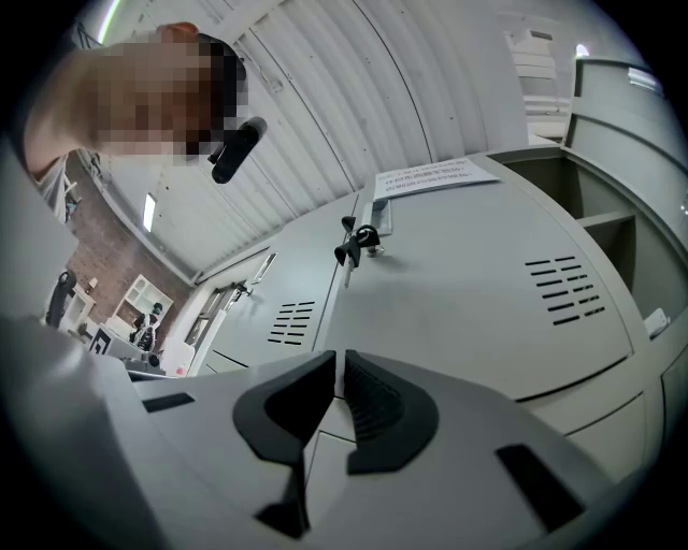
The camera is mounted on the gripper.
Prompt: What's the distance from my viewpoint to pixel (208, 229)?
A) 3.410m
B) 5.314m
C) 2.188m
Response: C

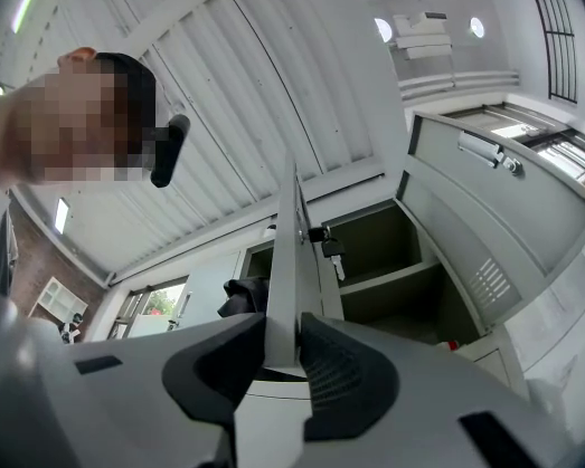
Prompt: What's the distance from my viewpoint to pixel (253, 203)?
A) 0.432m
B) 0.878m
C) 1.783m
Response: C

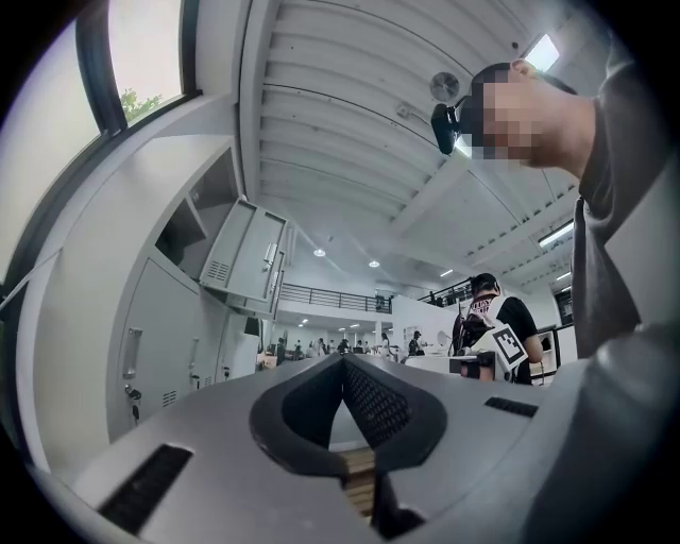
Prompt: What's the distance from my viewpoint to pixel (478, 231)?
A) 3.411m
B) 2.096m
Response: B

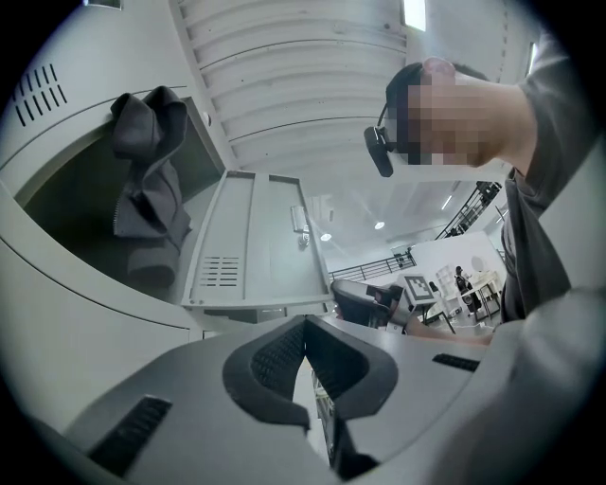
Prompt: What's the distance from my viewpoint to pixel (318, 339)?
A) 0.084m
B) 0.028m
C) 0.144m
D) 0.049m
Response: A

